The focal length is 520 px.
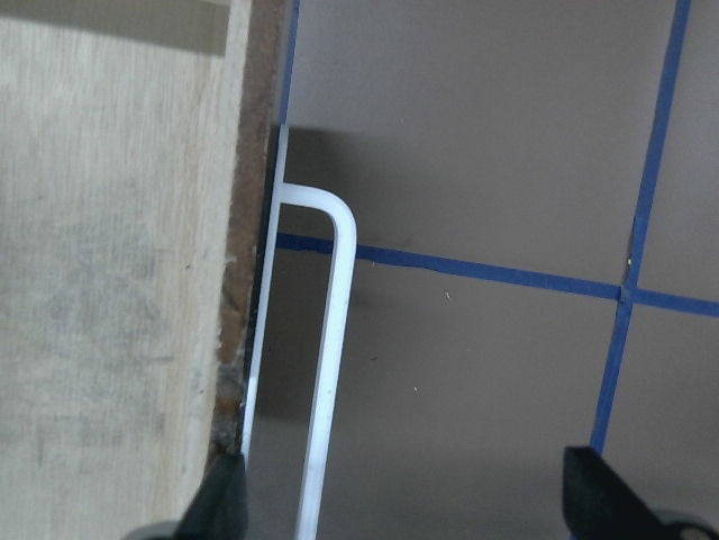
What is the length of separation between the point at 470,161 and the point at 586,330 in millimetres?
135

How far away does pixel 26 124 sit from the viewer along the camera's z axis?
21.1cm

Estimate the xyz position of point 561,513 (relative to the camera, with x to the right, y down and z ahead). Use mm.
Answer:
(134, 169, 355)

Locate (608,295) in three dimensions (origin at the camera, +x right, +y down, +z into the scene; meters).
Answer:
(0.159, 0.019, 0.340)

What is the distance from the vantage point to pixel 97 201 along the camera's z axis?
0.219m

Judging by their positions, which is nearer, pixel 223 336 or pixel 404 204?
pixel 223 336

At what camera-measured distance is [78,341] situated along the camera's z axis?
0.224m

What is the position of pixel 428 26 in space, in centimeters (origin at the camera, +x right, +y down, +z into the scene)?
(3.8, -14.8, 31.9)

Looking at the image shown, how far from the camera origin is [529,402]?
0.346 m

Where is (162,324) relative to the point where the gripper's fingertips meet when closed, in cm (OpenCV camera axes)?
(-10.0, -3.5, 6.9)

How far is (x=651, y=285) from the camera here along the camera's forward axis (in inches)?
13.38

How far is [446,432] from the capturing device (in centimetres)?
34.7

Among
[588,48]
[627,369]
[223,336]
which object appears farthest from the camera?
[627,369]

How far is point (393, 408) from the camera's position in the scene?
1.131 feet

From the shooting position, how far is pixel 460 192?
331 mm

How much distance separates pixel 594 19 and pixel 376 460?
0.314m

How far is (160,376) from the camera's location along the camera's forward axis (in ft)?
0.756

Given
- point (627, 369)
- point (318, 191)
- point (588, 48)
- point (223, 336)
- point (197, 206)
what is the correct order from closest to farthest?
point (223, 336) < point (318, 191) < point (197, 206) < point (588, 48) < point (627, 369)

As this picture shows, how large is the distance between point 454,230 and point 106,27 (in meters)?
0.217

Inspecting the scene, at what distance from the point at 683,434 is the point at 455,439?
15.6cm

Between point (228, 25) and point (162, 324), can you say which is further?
point (162, 324)

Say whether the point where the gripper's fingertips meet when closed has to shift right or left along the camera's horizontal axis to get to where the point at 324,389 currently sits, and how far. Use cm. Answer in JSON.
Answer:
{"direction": "left", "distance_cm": 2.7}

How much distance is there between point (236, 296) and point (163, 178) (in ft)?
0.279

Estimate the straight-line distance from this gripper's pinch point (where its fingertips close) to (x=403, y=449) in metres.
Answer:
0.199

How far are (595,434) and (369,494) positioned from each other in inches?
6.23

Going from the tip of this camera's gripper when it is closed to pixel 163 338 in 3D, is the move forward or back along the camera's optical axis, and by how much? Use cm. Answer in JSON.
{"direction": "forward", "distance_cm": 6.9}

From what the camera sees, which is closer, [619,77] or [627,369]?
[619,77]
